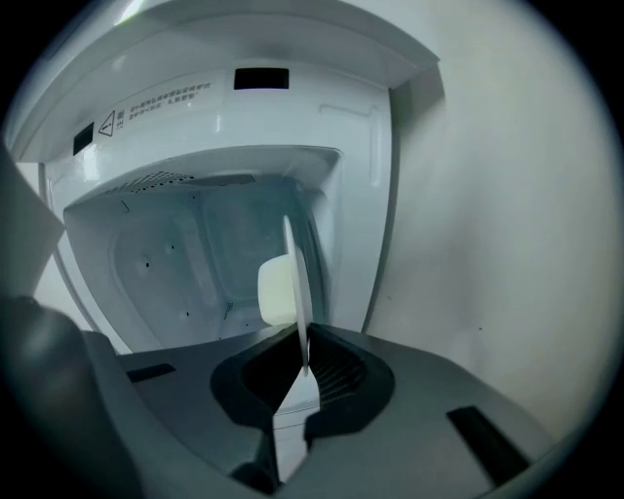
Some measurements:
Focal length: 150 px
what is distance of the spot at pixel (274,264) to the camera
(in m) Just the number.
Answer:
0.134
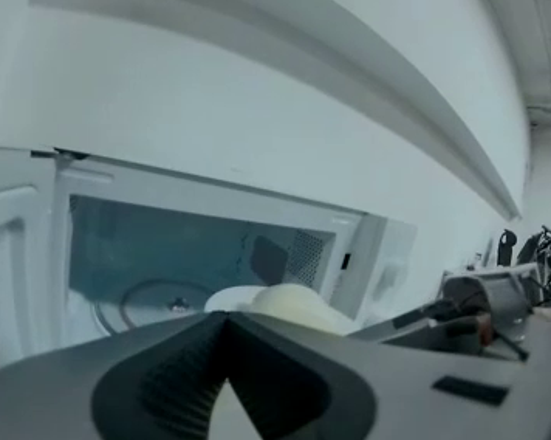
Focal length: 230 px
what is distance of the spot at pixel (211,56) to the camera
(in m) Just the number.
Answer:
0.452
